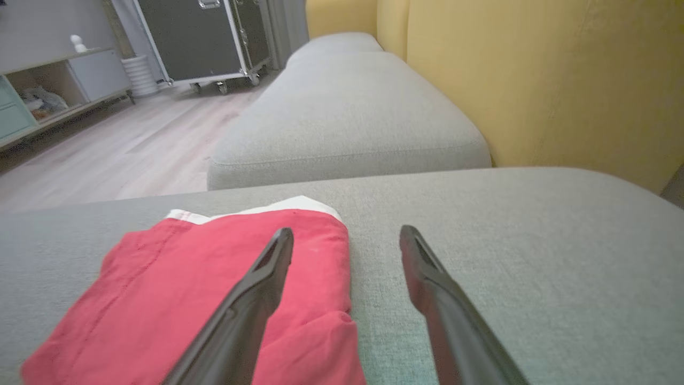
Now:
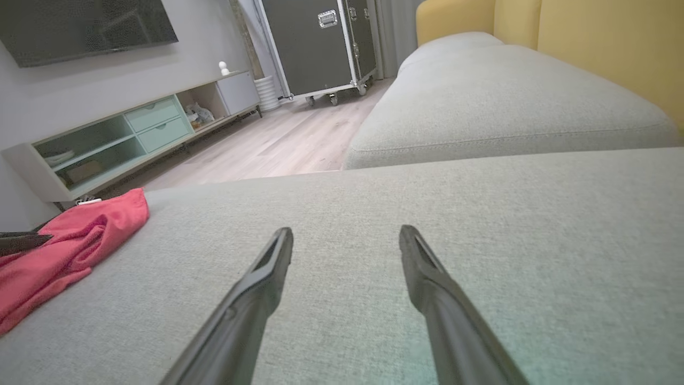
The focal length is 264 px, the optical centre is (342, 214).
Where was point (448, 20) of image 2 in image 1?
[335, 17]
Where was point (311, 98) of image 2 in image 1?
[196, 85]
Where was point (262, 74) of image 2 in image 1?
[132, 52]
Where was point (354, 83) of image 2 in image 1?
[244, 72]
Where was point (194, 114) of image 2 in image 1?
[38, 101]
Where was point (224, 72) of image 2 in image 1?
[79, 49]
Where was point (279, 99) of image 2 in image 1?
[157, 83]
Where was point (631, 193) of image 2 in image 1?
[414, 225]
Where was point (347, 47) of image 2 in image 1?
[233, 33]
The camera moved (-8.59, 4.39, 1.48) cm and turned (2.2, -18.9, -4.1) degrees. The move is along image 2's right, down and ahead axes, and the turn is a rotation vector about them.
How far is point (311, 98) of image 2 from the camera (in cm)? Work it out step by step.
In image 1: (196, 85)
Lens distortion: small
Corrected for the turn = (196, 85) rotated by (-2.2, 18.9, 4.1) degrees = (304, 104)
Parallax in x = 304 - 311 = -7 px, too small to triangulate
Depth by eye ≈ 283.1 cm
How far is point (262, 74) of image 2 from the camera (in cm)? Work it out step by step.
In image 1: (132, 52)
Lens distortion: too large to triangulate
Depth by eye ≈ 302.8 cm
